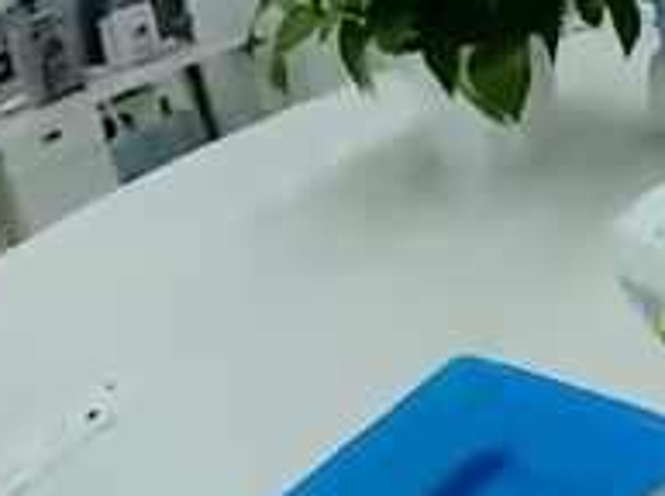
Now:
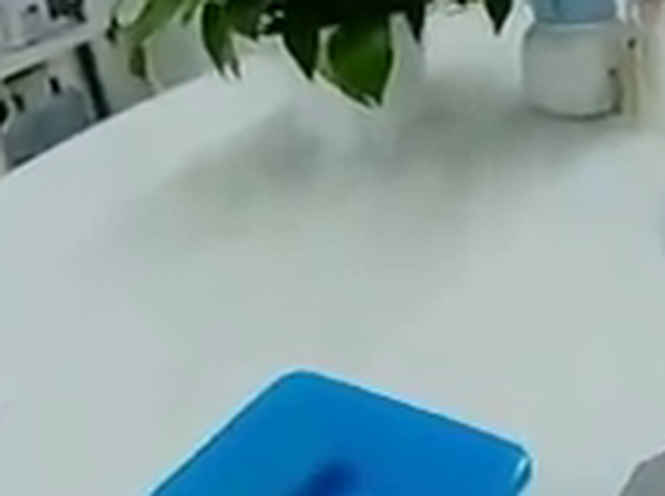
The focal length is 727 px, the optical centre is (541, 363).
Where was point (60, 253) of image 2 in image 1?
[197, 253]
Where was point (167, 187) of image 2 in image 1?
[302, 196]
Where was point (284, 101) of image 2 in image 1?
[420, 117]
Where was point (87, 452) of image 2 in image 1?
[239, 433]
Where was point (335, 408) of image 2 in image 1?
[505, 389]
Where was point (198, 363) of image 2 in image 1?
[349, 355]
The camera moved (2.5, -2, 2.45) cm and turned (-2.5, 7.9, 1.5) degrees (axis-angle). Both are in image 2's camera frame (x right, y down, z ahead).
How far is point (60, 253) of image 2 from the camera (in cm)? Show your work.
Same point in image 1: (197, 253)
Lens distortion: too large to triangulate
Estimated depth ≈ 55.1 cm
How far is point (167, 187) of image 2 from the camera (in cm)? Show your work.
Same point in image 1: (302, 196)
Lens distortion: too large to triangulate
Estimated depth ≈ 64.1 cm
